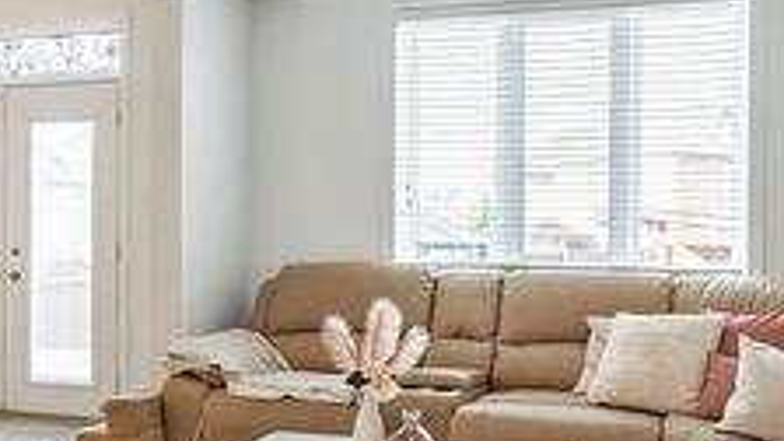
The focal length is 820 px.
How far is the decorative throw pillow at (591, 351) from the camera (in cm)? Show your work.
Opposite edges: (600, 316), (585, 395)
Physical size ≈ 35.3 cm
Size in pixels = √((600 - 585)² + (395 - 316)²) = 80 px
Depth = focal length · physical size / size in pixels = 820 · 35.3 / 80 = 361.8 cm
